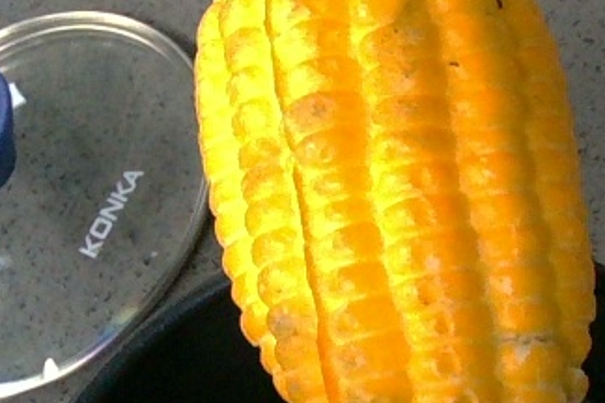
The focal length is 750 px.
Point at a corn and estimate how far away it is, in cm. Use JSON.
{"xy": [389, 148], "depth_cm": 7.7}
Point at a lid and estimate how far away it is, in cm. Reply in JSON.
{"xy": [23, 211], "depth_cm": 29.3}
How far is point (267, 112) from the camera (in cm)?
8.2
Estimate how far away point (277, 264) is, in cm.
8.0
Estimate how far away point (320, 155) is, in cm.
7.8
